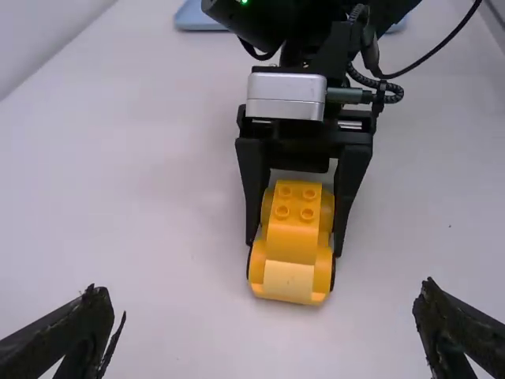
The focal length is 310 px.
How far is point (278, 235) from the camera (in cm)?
20.1
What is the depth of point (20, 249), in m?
0.267
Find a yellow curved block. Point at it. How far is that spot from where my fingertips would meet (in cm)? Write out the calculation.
Where the fingertips would meet: at (260, 304), depth ≈ 9.5 cm
Yellow curved block: at (292, 258), depth ≈ 20.4 cm
Ahead = object depth - fingertip depth = 20.4 - 9.5 = 10.9 cm
Right of the fingertips ≈ 2.1 cm
Down from the fingertips ≈ 0.9 cm
Straight-line distance = √(ahead² + right² + down²) = √(10.9² + 2.1² + 0.9²) = 11.1 cm
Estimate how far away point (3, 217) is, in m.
0.291
